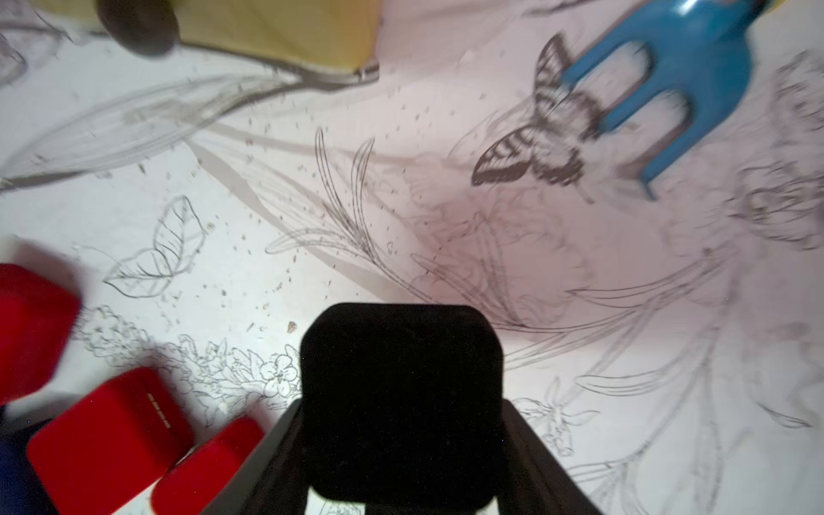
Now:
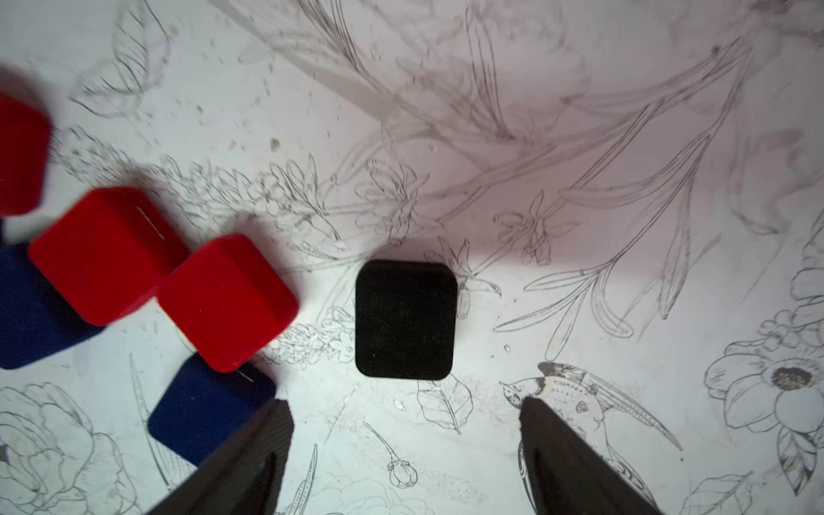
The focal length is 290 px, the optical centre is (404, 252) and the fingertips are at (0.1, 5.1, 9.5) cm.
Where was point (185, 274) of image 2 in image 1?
[183, 478]
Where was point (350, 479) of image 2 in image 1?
out of view
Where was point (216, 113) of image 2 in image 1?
[239, 297]
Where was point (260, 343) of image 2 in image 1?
out of view
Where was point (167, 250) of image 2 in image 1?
[169, 441]
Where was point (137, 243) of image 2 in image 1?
[141, 440]
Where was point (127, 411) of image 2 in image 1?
out of view
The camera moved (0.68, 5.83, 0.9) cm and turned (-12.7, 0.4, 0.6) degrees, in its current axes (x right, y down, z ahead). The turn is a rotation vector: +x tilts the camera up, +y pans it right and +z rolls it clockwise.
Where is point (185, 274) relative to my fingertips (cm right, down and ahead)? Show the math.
In image 1: (183, 478)
Lens distortion: small, but non-square pixels can throw off triangulation
Depth by eye ≈ 15.1 cm
Right of the camera = (x - centre x) × depth / focal length = (185 - 404) × 15.1 / 290 = -11.4 cm
Down from the camera = (y - centre y) × depth / focal length = (274 - 252) × 15.1 / 290 = 1.1 cm
Offset = (right, down, depth) - fingertips = (-11.4, 1.1, 15.1) - (0.1, 5.1, 9.5) = (-11.5, -4.0, 5.6) cm
Between the fingers? no
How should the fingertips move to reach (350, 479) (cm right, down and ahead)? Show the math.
In image 1: out of view, so can't triangulate
Depth by eye ≈ 20.0 cm
Right of the camera ≈ -3.7 cm
Down from the camera ≈ 14.7 cm
Offset = (right, down, depth) - fingertips = (-3.7, 14.7, 20.0) - (0.1, 5.1, 9.5) = (-3.8, 9.6, 10.5) cm
Between the fingers? no
